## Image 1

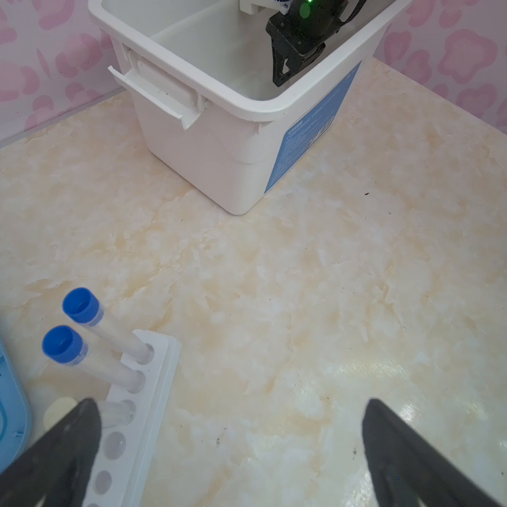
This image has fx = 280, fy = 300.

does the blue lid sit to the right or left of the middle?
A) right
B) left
B
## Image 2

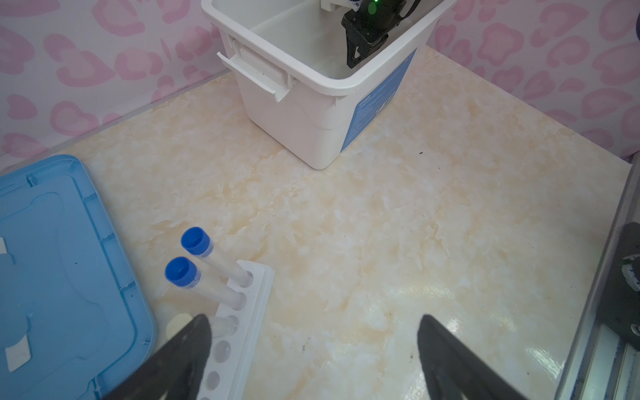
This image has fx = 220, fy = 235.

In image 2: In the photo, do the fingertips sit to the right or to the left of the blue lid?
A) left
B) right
B
